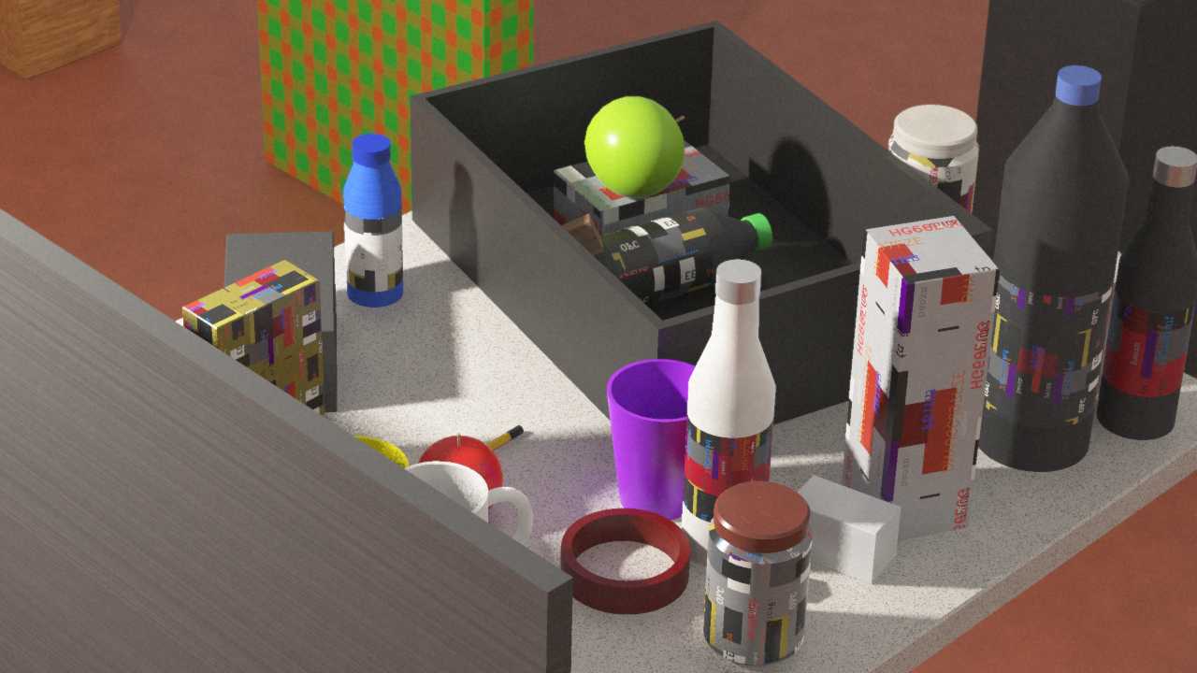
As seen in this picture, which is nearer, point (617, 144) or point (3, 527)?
point (3, 527)

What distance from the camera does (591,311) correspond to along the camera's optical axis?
6.789ft

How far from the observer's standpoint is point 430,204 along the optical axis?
2.29m

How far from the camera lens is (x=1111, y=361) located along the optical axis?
206.8 centimetres

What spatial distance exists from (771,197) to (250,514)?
0.78m

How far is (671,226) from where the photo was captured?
2.20 m

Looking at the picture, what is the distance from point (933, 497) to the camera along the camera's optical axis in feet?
6.43

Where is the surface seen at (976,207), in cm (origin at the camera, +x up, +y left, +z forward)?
(17.0, -50.1, 362.8)

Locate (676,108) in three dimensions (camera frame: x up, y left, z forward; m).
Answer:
(0.200, -0.069, 2.409)

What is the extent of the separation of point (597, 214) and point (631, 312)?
0.24 meters

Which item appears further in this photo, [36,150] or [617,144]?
[36,150]

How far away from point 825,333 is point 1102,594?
4.831ft

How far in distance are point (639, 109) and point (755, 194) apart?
207 millimetres

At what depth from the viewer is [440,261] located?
227.8 centimetres

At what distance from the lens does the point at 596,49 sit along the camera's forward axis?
463.5cm

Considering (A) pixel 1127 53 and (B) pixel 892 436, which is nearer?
(B) pixel 892 436

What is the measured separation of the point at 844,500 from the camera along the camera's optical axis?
6.357 ft
